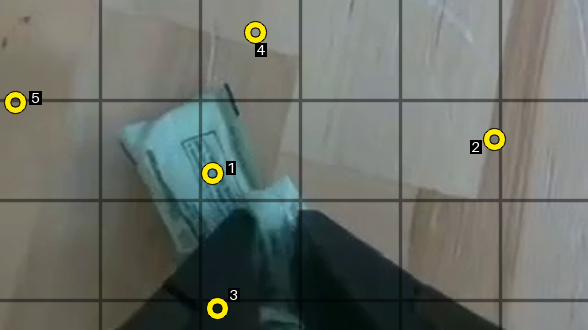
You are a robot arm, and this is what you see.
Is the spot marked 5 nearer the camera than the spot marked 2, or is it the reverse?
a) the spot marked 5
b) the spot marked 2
a)
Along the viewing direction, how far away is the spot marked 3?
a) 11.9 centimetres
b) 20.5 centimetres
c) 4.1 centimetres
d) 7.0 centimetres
d)
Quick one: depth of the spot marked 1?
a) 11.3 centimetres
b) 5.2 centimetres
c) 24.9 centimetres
a)
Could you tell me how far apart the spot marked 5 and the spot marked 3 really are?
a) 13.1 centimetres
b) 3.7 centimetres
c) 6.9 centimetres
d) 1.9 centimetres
c)
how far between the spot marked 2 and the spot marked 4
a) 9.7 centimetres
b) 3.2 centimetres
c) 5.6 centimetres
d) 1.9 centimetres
c)
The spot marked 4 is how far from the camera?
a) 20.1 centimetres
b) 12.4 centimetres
b)
